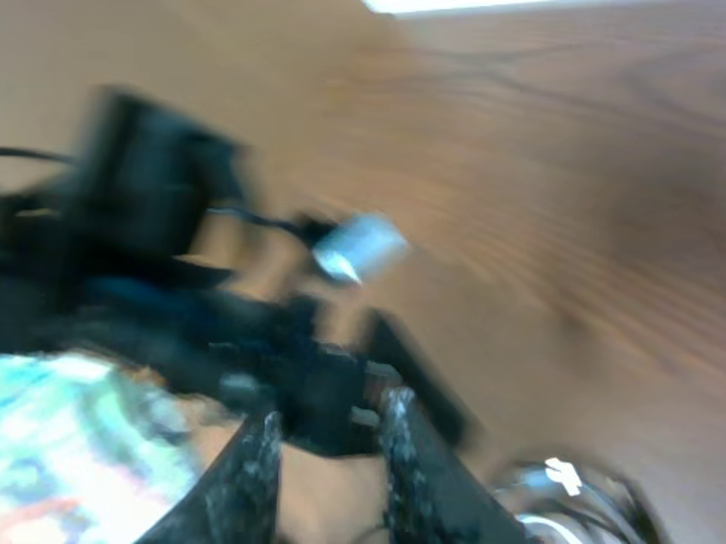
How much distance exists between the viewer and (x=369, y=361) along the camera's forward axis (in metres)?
0.21

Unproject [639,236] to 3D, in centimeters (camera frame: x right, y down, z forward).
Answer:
(23.9, -3.1, 44.6)

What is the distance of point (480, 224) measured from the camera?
56.5 cm

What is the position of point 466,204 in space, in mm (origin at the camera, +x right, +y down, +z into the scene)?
(120, -79, 588)

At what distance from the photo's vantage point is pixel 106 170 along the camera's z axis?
0.20 m

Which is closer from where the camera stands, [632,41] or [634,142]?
[634,142]

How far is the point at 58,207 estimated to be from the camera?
199 millimetres

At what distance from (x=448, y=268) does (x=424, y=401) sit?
1.192ft

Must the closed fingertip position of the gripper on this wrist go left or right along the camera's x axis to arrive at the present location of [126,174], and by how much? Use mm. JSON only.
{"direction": "left", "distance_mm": 94}

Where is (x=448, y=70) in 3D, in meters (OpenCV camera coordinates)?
(0.119, -0.285, 0.702)

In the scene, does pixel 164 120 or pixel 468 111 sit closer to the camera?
pixel 164 120

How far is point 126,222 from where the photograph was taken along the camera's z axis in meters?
0.21

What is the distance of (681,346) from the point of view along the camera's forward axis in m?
0.39

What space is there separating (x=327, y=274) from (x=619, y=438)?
0.29m

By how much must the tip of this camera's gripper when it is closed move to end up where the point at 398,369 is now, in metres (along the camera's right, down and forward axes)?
(0.023, 0.008, 0.121)

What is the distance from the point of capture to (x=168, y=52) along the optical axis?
0.72 meters

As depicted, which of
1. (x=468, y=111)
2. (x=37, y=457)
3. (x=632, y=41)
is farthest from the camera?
(x=37, y=457)

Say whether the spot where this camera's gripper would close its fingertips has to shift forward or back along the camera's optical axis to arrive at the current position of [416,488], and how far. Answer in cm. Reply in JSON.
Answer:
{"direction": "back", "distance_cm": 2.1}

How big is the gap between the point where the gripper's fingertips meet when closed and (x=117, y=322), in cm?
15.7

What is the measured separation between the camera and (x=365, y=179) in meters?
0.74

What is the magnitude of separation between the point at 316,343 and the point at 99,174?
0.398 feet

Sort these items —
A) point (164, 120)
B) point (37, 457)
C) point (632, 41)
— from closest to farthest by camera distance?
1. point (164, 120)
2. point (632, 41)
3. point (37, 457)

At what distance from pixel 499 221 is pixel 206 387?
407 millimetres

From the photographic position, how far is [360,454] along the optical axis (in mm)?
198

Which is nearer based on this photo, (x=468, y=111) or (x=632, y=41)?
(x=632, y=41)

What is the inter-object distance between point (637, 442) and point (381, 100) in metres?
0.59

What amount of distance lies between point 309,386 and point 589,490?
11.83 inches
